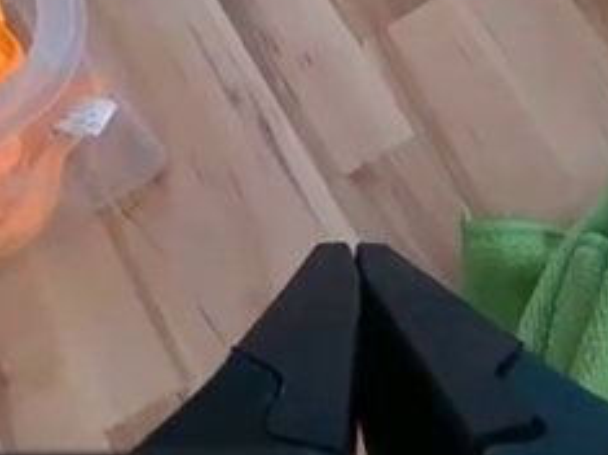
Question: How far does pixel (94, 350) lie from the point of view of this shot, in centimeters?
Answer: about 36.8 centimeters

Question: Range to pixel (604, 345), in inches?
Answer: about 11.1 inches

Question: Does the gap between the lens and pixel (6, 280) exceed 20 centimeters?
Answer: yes

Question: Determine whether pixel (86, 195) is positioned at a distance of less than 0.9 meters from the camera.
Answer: yes

